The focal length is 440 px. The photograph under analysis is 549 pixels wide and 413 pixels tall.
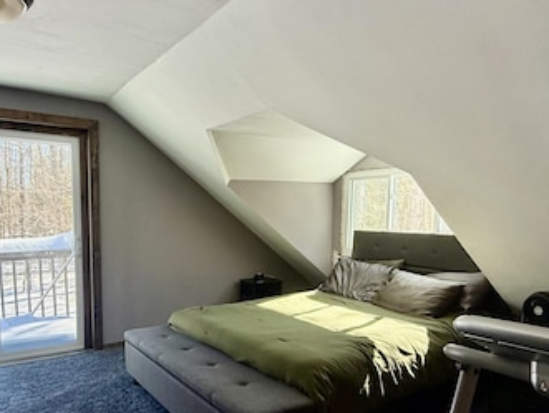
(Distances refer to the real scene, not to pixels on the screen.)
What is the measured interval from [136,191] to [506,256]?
3.10m

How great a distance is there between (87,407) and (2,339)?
1.45 metres

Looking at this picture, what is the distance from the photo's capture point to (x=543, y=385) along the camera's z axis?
1032 mm

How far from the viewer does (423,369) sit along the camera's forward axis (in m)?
2.70

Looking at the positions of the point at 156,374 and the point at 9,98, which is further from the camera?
the point at 9,98

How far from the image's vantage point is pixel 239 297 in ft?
16.2

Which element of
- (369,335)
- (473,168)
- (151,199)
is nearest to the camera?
(473,168)

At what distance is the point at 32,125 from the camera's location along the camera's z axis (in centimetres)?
366

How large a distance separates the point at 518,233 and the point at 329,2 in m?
1.57

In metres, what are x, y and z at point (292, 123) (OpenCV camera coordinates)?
(0.11, -0.58, 3.41)

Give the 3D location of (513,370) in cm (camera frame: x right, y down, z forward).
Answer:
(60, 42, 113)

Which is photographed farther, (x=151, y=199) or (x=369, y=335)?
(x=151, y=199)

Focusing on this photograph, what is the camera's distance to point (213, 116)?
3.29 metres

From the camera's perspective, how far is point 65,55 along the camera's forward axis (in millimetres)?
2845

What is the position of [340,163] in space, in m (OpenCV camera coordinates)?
(0.64, -0.40, 4.66)

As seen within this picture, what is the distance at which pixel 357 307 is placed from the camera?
3597 millimetres

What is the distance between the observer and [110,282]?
4.02 m

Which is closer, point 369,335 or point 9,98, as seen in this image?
point 369,335

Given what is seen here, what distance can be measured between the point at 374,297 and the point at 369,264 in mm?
421

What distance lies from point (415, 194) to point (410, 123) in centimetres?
214

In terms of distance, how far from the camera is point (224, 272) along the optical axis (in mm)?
4845

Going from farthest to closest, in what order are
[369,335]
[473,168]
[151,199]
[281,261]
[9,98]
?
[281,261]
[151,199]
[9,98]
[369,335]
[473,168]

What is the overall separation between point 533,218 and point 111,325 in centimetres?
350
